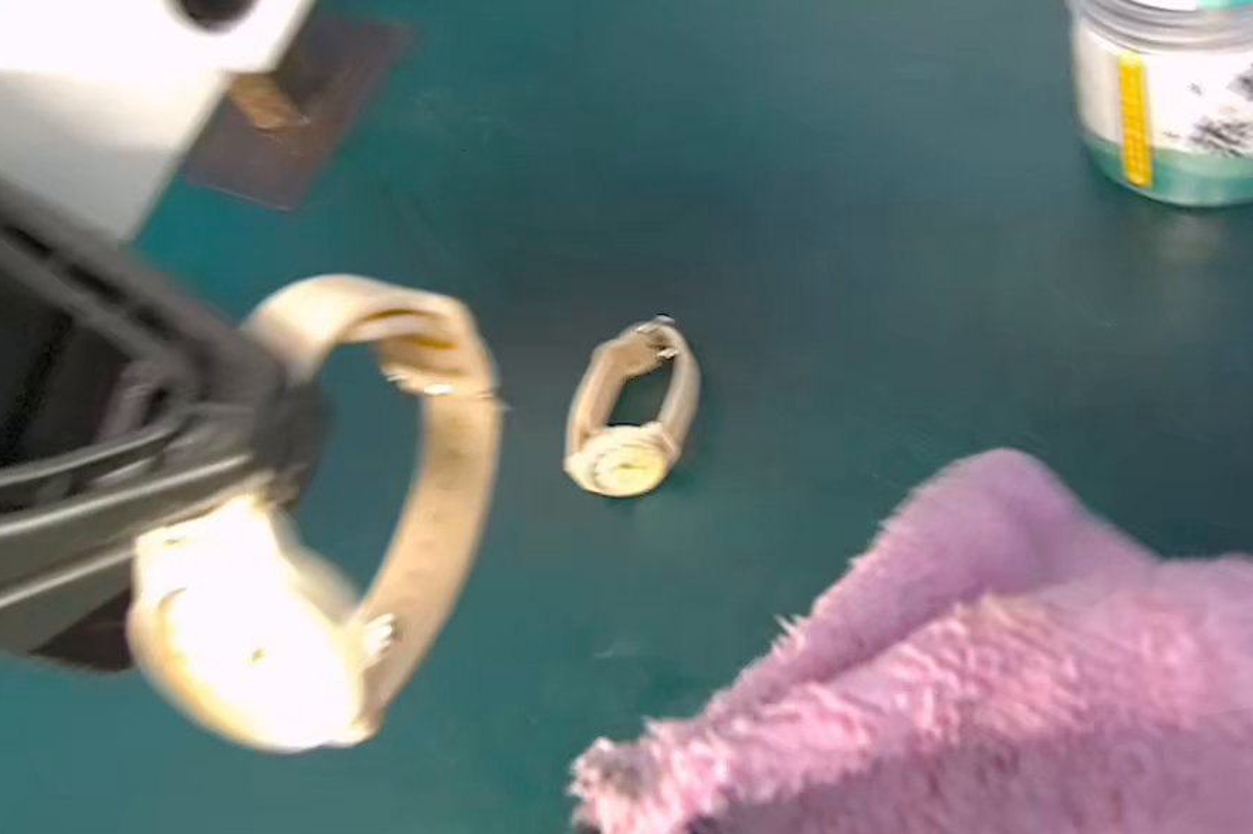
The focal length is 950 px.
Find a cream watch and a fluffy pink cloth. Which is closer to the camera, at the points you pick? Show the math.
Cream watch: pixel (622, 460), depth ~ 37.0 cm
Fluffy pink cloth: pixel (1009, 738), depth ~ 10.0 cm
Depths: 10.0 < 37.0
Closer to the camera: fluffy pink cloth
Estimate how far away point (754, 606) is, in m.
0.34
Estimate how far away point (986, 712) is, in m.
0.10
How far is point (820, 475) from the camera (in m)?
0.36
